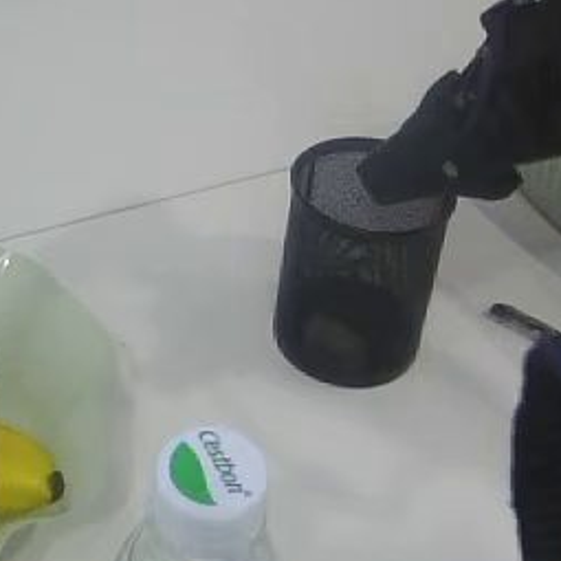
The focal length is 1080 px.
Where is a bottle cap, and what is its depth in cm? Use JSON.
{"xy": [210, 491], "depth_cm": 28.7}
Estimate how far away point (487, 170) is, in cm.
48.6
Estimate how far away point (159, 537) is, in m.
0.30
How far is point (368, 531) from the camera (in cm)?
49.2
